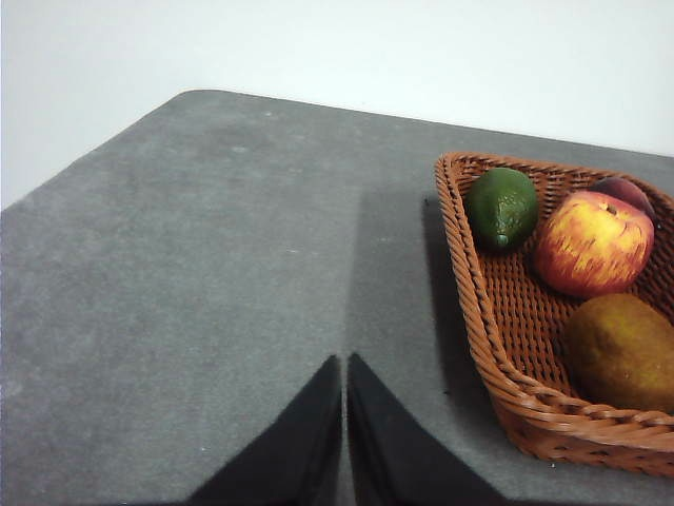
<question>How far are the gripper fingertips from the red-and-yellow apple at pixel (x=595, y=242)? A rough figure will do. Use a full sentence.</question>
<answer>Right now, the red-and-yellow apple at pixel (x=595, y=242) is 247 mm from the gripper tips.</answer>
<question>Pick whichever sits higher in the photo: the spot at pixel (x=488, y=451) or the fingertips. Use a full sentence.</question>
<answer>In the photo, the fingertips appear higher than the spot at pixel (x=488, y=451).</answer>
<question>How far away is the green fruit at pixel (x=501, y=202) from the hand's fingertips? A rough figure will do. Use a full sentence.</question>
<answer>The green fruit at pixel (x=501, y=202) is located 271 mm from the end effector's fingertips.</answer>
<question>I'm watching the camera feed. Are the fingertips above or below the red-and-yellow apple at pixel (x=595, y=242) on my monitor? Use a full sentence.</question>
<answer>The fingertips appear below the red-and-yellow apple at pixel (x=595, y=242) in the photo.</answer>
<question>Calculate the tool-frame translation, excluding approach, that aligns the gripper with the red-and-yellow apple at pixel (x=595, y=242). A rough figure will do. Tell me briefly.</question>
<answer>You'd move 159 mm right and 30 mm down.</answer>
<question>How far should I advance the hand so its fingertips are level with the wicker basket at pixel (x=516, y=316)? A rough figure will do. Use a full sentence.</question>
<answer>Moving straight along its axis, the tool tip reaches the level of the wicker basket at pixel (x=516, y=316) after 184 mm.</answer>
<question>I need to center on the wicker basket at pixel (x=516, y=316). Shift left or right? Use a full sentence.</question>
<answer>Relative to the end effector, the wicker basket at pixel (x=516, y=316) falls on the right.</answer>
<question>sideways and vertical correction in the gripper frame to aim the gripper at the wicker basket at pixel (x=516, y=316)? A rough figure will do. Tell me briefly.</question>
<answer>Move 115 mm right and 82 mm down.</answer>
